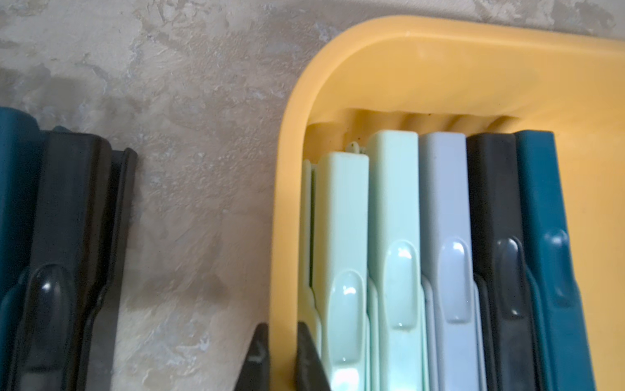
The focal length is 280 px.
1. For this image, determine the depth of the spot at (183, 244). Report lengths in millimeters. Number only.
138
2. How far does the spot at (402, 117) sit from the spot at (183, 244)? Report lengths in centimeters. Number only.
13.1
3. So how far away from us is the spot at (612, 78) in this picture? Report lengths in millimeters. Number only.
137
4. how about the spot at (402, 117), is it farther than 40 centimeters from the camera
No.
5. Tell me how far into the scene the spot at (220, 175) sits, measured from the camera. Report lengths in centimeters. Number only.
14.5
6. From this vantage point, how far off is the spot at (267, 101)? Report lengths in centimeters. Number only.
15.5
